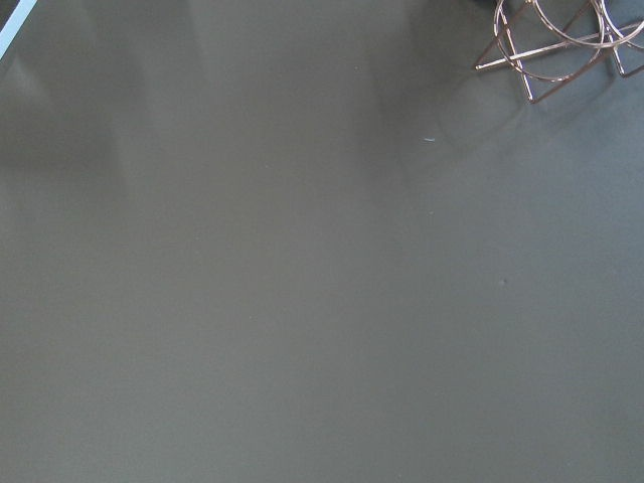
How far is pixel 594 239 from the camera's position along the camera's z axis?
413mm

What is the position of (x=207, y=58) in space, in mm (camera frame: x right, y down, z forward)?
(-100, -161, 406)

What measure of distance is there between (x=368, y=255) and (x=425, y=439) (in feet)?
0.54

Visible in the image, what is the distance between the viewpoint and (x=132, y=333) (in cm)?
39.5

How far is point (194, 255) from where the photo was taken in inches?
15.72

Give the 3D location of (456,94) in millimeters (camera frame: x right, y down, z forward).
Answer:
(118, -133, 413)

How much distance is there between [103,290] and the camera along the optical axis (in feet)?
1.30

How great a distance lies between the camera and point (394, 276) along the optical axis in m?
0.41

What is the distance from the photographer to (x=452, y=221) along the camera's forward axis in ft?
1.34

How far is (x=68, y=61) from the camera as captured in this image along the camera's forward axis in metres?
0.40

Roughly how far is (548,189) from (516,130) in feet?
0.20

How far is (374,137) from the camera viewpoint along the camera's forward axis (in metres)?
0.41

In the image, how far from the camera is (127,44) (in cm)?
40.4

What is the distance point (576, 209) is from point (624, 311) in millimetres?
99

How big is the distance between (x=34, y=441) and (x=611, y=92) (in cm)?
58.5

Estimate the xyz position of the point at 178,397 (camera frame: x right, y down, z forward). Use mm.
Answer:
(-121, 130, 395)

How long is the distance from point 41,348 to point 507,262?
0.40m

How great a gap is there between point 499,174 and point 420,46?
13.3 centimetres
